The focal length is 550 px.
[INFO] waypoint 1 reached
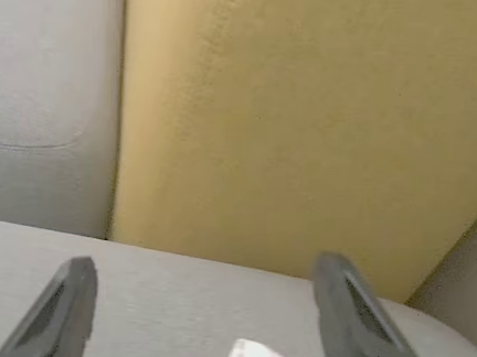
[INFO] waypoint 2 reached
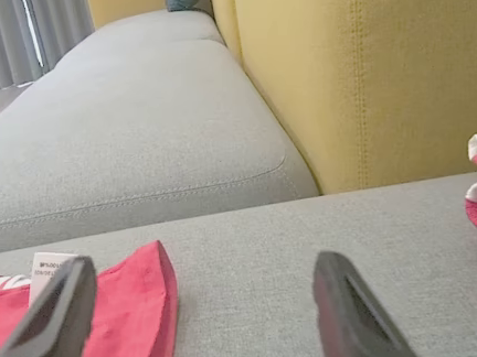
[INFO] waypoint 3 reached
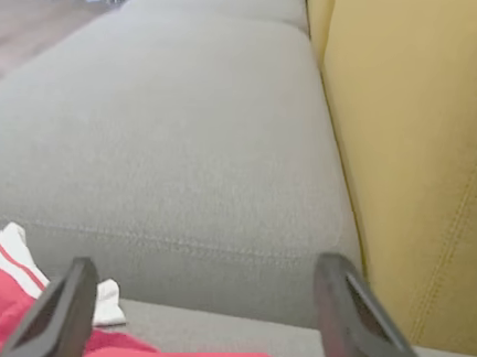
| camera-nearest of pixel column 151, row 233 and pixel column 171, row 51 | pixel column 151, row 233 |
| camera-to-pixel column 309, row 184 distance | 633 millimetres |
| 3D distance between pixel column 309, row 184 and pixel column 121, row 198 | 218 millimetres |
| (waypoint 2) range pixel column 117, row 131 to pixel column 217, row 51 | 682 millimetres |
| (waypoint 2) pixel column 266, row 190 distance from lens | 637 millimetres |
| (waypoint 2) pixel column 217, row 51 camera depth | 1377 millimetres |
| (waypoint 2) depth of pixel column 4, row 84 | 3696 millimetres |
